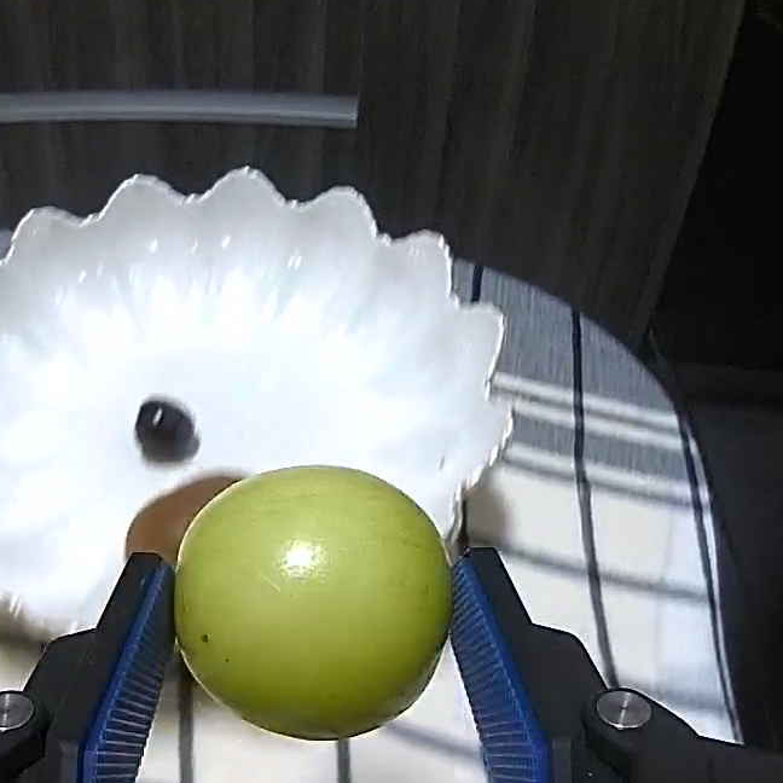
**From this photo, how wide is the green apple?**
1.6 in

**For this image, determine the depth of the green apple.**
3.8 in

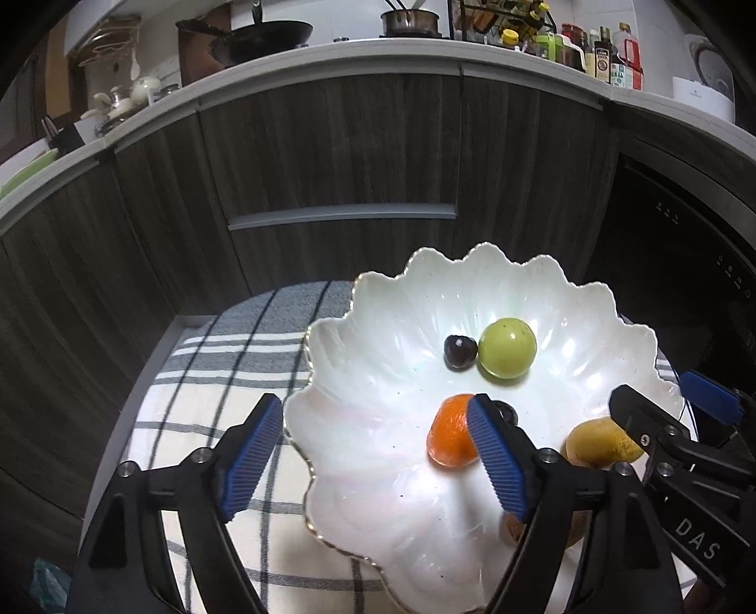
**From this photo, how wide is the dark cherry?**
1.1 in

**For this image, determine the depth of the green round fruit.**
7.9 in

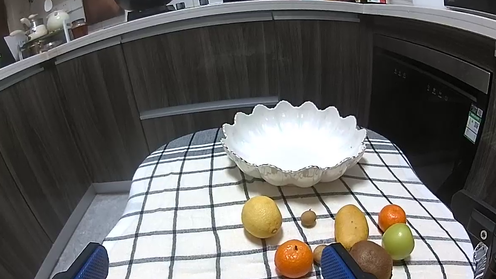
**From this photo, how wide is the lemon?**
2.1 in

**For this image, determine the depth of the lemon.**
12.9 in

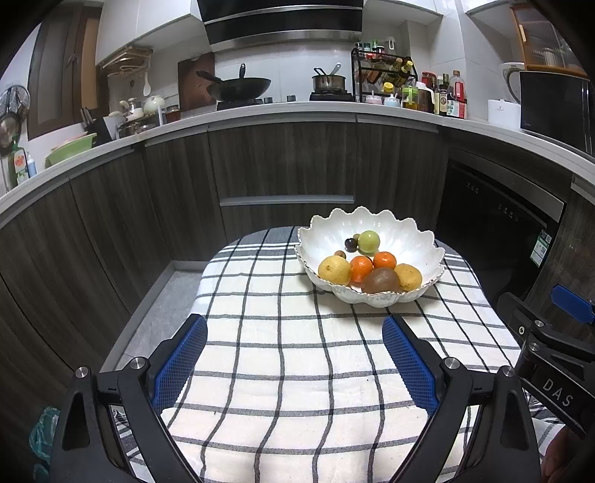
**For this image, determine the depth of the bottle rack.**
35.2 in

